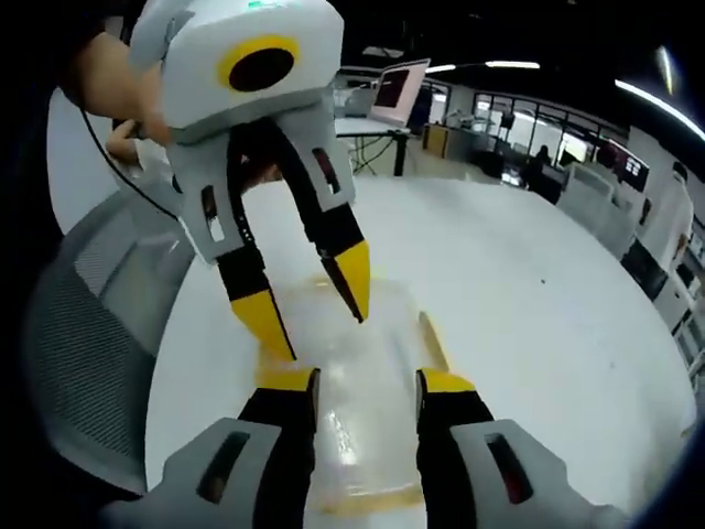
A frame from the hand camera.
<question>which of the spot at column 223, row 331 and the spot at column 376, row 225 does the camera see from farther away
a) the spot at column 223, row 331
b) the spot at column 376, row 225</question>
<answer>b) the spot at column 376, row 225</answer>
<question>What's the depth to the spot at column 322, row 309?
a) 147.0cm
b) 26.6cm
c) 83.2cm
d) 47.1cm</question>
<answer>b) 26.6cm</answer>
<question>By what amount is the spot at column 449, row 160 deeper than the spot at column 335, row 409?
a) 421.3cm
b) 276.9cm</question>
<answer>a) 421.3cm</answer>
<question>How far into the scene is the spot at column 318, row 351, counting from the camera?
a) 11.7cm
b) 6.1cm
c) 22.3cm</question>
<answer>c) 22.3cm</answer>
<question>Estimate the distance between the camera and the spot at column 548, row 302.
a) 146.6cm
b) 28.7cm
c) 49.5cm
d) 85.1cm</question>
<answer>b) 28.7cm</answer>
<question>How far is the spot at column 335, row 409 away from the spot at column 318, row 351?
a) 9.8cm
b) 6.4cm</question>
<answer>b) 6.4cm</answer>
